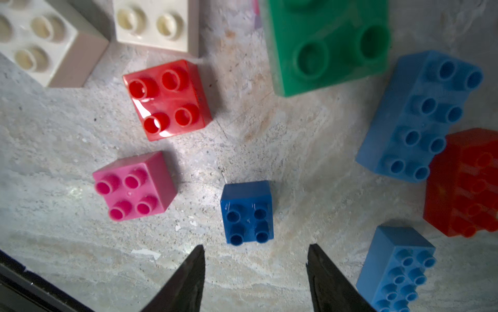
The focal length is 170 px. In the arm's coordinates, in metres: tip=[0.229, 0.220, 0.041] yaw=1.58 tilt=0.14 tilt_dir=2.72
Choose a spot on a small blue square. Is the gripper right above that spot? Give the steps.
Small blue square: pixel (246, 212)
Spot straight below the gripper: (253, 234)
Offset right in the picture ≈ -0.004 m
Offset up in the picture ≈ 0.013 m
Picture right, in the arm's axes = (cos(yaw), sin(yaw)) = (cos(1.58), sin(1.58)) = (-0.009, 1.000)
Picture up, in the arm's axes = (-sin(yaw), cos(yaw)) = (-1.000, -0.009)
Move = offset right × picture right + offset up × picture up = -0.004 × (-0.009, 1.000) + 0.013 × (-1.000, -0.009) = (-0.013, -0.004) m
Target = tip + move = (0.229, 0.220) + (-0.013, -0.004) = (0.216, 0.216) m
Length of the move = √((-0.013)² + (-0.004)²) = 0.014 m
Lined up (within 0.02 m)? 0.014 < 0.02, so yes
